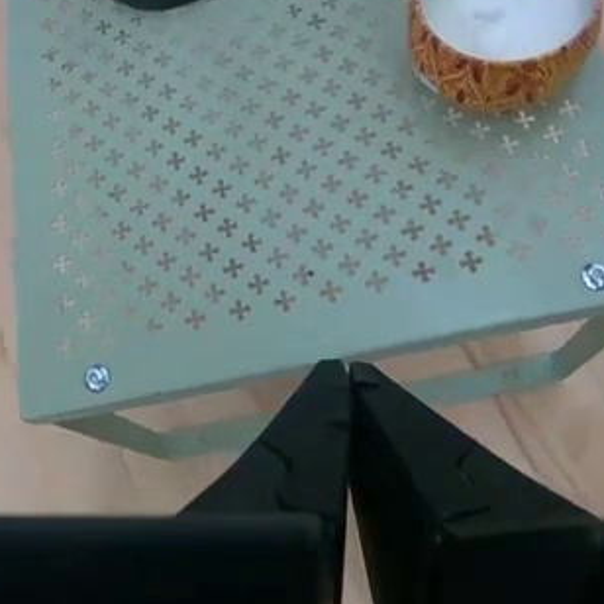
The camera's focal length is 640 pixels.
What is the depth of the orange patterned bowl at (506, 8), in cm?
19.4
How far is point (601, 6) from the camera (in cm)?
19.6
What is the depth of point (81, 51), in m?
0.27
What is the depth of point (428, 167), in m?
0.23
